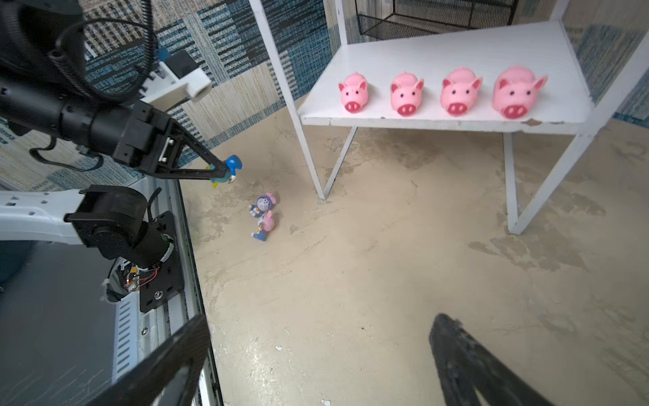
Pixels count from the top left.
Along the camera's viewing axis, the black mounting plate at (176,277) is 39.0 cm out.
Pixel (518,385) sits 6.1 cm from the camera.
Pixel (539,276) is at a depth of 27.2 cm.
